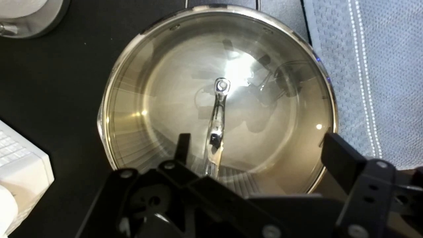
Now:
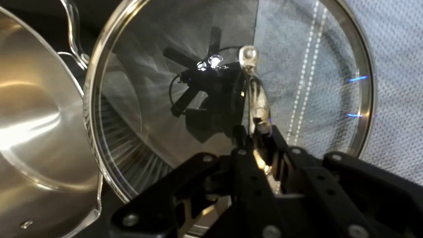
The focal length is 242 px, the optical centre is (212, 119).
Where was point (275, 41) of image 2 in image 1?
[322, 9]
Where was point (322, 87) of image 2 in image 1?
[372, 27]
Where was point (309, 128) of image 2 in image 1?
[375, 62]
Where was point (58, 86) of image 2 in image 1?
[158, 120]
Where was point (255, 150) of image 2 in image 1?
moved
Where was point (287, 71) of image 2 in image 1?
[340, 27]
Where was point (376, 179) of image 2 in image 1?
on the gripper
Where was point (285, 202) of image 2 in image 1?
on the gripper
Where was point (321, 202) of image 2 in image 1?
on the gripper
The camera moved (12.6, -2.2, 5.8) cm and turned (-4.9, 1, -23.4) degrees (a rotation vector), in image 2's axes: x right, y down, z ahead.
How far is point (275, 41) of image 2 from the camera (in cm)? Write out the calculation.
Same point in image 1: (322, 9)
Lens distortion: small
Corrected for the turn = (322, 9) rotated by (4.9, -1, 23.4) degrees = (360, 39)
Disparity in x = 360 − 275 = 85 px
Pixels from centre = 360 − 212 = 148 px
Depth = (focal length × move right − pixels from centre × move ahead) / disparity = (242 × 12.6 − 148 × 5.8) / 85 = (3049.2 − 858.4) / 85 = 2190.8 / 85 = 25.8 cm
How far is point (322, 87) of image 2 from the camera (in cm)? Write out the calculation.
Same point in image 1: (372, 27)
Lens distortion: small
Corrected for the turn = (372, 27) rotated by (4.9, -1, 23.4) degrees = (398, 77)
Disparity in x = 398 − 322 = 76 px
Pixels from centre = 398 − 212 = 186 px
Depth = (focal length × move right − pixels from centre × move ahead) / disparity = (242 × 12.6 − 186 × 5.8) / 76 = (3049.2 − 1078.8) / 76 = 1970.4 / 76 = 25.9 cm
